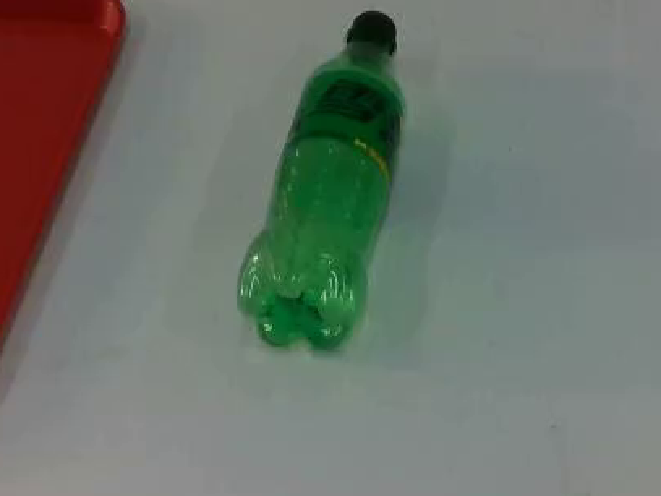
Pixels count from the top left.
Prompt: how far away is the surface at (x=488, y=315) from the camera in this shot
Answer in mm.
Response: 508mm

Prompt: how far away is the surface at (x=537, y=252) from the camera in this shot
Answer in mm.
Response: 536mm

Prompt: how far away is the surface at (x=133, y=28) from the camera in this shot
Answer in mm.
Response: 695mm

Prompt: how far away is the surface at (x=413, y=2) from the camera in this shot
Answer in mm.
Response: 705mm

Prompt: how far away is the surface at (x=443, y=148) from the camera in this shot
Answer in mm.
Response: 598mm

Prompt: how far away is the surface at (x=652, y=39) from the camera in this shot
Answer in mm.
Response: 663mm

